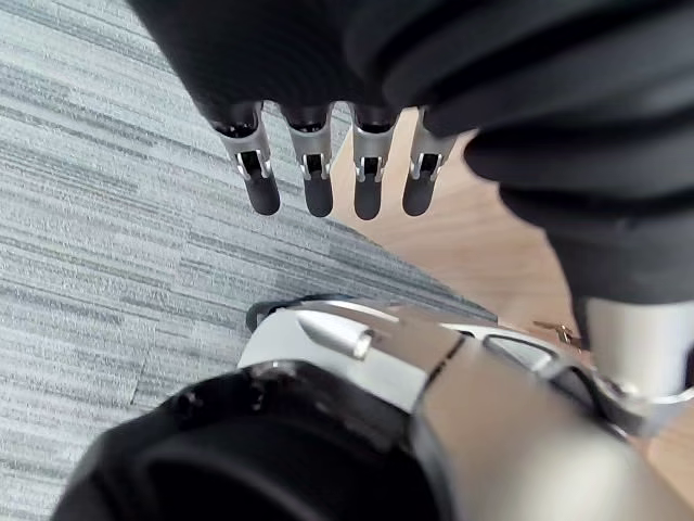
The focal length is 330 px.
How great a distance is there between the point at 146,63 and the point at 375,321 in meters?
0.63

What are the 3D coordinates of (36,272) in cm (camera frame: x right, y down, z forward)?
(-46.4, 0.7, 47.5)

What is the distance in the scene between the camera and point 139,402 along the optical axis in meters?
0.49

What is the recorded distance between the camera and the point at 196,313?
52.1cm

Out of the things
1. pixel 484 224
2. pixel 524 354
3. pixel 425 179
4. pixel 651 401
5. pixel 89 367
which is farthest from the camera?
pixel 89 367

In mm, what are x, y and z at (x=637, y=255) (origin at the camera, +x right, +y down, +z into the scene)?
(41, -2, 48)

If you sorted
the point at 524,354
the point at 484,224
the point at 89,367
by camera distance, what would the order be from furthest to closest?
the point at 89,367 → the point at 484,224 → the point at 524,354

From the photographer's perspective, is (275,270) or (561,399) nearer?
(561,399)

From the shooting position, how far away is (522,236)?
263mm

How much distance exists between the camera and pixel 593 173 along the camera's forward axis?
46 mm

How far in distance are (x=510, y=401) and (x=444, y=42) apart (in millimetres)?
67

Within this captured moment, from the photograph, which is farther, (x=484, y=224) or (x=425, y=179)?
(x=484, y=224)

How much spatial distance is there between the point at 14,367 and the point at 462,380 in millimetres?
649

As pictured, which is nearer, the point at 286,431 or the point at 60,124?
the point at 286,431

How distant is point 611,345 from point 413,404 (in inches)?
1.53

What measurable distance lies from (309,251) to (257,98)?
19.42 inches

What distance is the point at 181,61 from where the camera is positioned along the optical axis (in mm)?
65

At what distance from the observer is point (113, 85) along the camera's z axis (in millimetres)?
495

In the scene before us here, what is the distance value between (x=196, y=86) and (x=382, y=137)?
71 millimetres

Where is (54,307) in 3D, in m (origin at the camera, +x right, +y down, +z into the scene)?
(-0.439, 0.057, 0.477)

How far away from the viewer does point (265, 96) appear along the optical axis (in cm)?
7.1

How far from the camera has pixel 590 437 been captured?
0.07 m

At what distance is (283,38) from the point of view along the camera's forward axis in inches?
2.18
